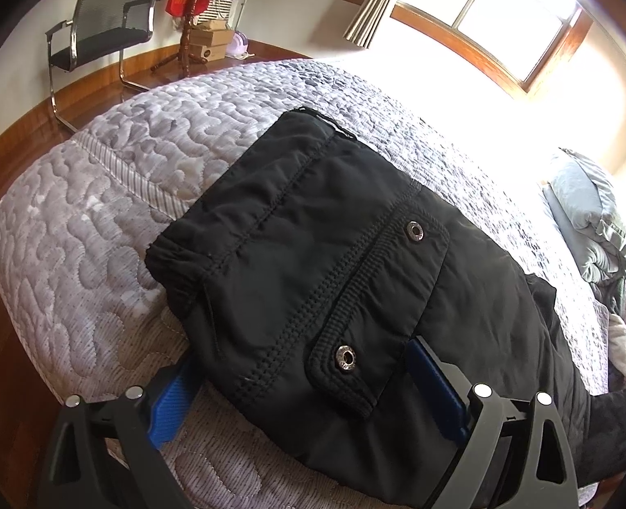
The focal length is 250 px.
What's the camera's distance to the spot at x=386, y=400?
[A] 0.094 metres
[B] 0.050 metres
[A]
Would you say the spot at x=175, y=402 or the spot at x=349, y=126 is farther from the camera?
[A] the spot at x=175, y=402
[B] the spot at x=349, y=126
[B]
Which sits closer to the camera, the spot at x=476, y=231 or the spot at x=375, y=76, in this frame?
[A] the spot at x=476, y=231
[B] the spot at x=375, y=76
[A]
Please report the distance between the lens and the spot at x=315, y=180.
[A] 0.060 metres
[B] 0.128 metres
[B]
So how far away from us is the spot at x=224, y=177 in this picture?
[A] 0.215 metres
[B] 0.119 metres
[B]
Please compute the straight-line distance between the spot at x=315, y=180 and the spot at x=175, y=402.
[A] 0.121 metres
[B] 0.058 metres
[A]
